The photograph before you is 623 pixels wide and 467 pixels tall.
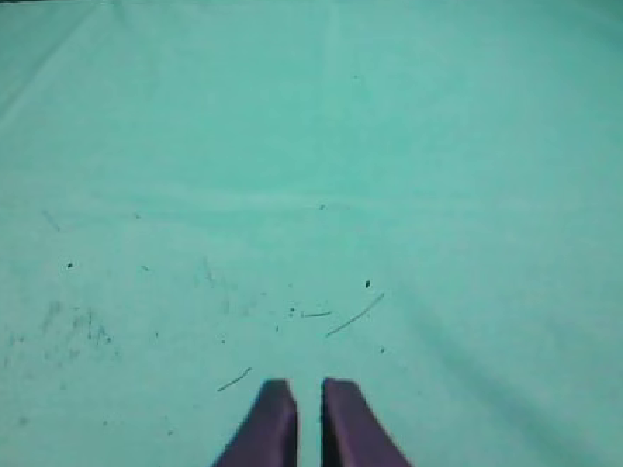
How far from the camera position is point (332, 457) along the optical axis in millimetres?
91

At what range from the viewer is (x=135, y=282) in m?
0.346

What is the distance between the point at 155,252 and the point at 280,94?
7.19 inches

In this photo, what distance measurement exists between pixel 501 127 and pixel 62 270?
0.278 meters

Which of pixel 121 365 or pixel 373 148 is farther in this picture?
pixel 373 148

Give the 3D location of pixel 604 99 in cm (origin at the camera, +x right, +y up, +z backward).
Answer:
(19.4, 8.9, -46.2)

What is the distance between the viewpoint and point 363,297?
12.88 inches

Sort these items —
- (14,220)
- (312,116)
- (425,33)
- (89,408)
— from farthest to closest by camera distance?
(425,33) → (312,116) → (14,220) → (89,408)

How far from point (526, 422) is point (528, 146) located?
0.206m

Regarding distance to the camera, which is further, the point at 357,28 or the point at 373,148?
the point at 357,28

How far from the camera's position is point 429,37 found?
55.7 cm

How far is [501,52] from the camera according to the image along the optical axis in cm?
52.6

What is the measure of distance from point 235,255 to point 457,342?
0.403ft

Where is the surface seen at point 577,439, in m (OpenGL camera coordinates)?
(0.099, -0.077, -0.260)

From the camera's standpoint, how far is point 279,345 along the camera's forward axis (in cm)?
30.6

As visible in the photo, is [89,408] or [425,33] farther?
[425,33]

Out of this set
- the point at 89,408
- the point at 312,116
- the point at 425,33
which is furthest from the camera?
the point at 425,33

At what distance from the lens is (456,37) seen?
55.4 cm

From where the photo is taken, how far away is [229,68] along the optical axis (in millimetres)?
538

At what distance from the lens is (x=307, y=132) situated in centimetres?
45.3

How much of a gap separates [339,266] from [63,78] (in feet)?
1.049

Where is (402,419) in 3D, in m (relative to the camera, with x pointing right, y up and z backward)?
(0.036, -0.073, -0.272)

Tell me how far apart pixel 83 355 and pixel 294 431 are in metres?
0.233
